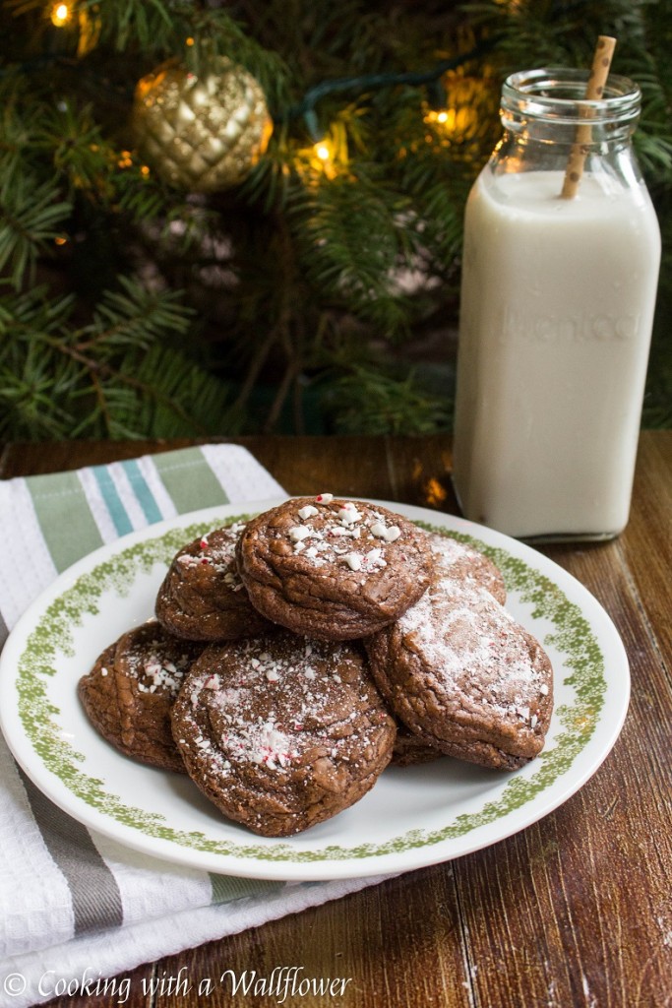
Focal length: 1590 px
Query: Ignore everything else; how wide is the glass milk bottle? A rough figure will do. Tell me briefly.
Result: Maybe 77 mm.
Query: Quick check: width of the chocolate cookie at (281,729)? A rough figure will do. Tell me briefly.
Result: Something like 71 mm.
Query: need width of the gold ornament at (201,125)
A rough figure will do. Tell me briefly.
Result: Maybe 60 mm.
Query: Measure longest side of the glass milk bottle. A rough figure will do. Tell me briefly.
Result: Around 187 mm, longest side.
Query: Out of the stack of cookies and the paper straw, which one is the farther away? Answer in a sentence.
Result: That's the paper straw.
Query: Tell me how far into the scene the gold ornament at (201,125) sits, measured from the camera. A rough figure will do. Tell me briefly.
Result: About 686 mm from the camera.
Query: Say which is nearer to the lens: the chocolate cookie at (281,729) or the glass milk bottle. Answer in a sentence.
Result: I'd say the chocolate cookie.
